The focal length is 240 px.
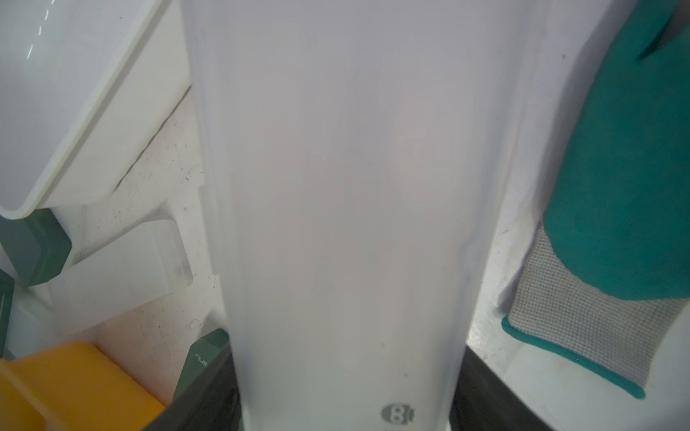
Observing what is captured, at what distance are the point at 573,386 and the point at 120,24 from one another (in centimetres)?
48.4

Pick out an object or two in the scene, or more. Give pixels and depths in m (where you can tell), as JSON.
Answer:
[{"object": "teal glove", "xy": [616, 187], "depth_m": 0.125}, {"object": "frosted case", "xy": [354, 187]}]

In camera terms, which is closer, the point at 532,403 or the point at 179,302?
the point at 532,403

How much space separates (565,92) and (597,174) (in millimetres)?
50

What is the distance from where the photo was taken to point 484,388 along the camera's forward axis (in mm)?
67

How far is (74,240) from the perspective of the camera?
0.310m

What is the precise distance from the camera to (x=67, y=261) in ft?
1.040

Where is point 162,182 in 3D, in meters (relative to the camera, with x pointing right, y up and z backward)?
(-0.187, 0.028, -0.254)

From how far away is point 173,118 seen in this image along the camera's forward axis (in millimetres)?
245

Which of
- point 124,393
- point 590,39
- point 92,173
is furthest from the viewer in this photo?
point 124,393

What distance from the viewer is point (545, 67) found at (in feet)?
0.474

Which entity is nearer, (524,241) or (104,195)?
(524,241)

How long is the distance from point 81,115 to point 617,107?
33.7 cm

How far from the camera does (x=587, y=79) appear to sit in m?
0.139

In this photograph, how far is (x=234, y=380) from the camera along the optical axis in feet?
0.270

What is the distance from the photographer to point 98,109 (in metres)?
0.178

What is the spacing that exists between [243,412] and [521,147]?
18.8 cm

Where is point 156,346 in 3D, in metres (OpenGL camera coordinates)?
(-0.202, -0.139, -0.265)
